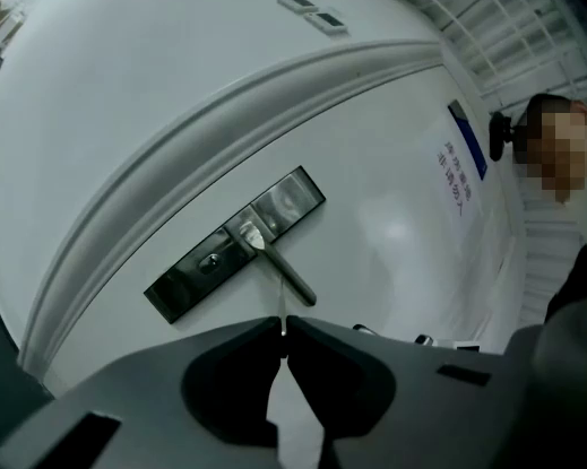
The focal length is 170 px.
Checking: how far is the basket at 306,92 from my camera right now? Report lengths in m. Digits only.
Not in view.
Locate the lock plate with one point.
230,248
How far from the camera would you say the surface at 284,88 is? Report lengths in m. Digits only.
0.237
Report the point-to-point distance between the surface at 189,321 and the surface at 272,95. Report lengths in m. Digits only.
0.400
